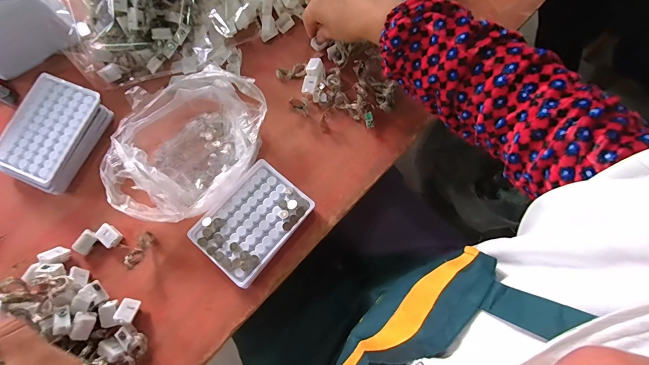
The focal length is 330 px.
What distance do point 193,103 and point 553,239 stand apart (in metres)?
0.436

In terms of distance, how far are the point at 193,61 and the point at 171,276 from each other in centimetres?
29.9

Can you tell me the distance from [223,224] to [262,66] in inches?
9.58

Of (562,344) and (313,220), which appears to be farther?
(313,220)

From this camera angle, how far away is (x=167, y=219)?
0.380m

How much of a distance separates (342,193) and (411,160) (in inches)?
23.25

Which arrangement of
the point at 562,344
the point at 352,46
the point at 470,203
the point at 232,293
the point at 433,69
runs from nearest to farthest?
the point at 562,344, the point at 433,69, the point at 232,293, the point at 352,46, the point at 470,203

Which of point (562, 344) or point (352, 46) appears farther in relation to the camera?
point (352, 46)

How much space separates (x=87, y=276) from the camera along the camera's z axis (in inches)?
15.60

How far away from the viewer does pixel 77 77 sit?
1.559 ft

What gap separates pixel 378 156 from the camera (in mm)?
440

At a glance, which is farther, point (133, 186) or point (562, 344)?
point (133, 186)

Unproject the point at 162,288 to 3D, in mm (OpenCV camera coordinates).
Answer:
(-197, 129, 399)

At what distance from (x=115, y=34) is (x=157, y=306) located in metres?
0.371

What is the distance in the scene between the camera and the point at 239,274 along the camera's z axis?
1.253 feet

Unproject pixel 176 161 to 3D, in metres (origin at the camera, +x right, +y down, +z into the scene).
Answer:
(-0.201, -0.029, 0.446)

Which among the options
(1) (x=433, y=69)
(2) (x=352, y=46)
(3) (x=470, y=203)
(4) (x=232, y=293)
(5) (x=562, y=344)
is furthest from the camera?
(3) (x=470, y=203)

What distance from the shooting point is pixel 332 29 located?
419 mm

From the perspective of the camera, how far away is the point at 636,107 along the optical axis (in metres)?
0.914

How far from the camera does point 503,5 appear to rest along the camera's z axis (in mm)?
513

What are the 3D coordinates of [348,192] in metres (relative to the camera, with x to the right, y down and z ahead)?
(0.032, 0.013, 0.428)

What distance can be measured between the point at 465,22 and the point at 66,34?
0.536 metres

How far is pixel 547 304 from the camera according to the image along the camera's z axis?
0.230m
